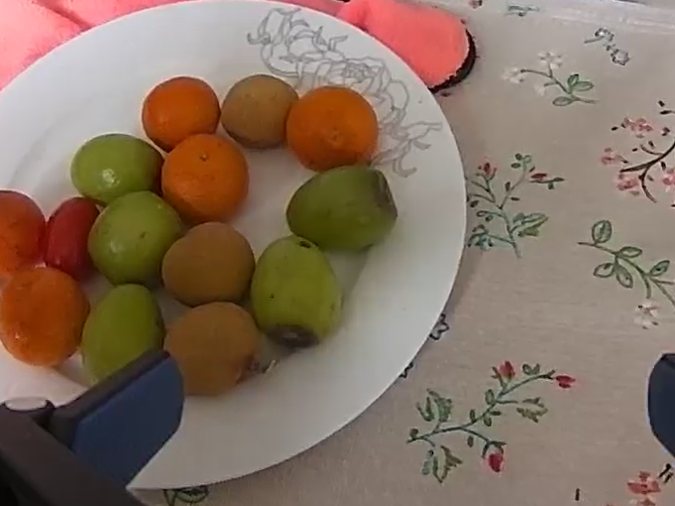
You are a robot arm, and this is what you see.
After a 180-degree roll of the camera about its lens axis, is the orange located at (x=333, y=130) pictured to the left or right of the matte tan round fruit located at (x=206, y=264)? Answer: left
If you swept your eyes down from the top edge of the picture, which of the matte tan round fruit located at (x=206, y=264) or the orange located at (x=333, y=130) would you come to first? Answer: the orange
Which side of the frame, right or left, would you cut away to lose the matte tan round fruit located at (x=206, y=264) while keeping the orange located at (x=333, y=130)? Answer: left
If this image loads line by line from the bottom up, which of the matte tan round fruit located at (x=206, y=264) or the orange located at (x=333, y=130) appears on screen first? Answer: the matte tan round fruit
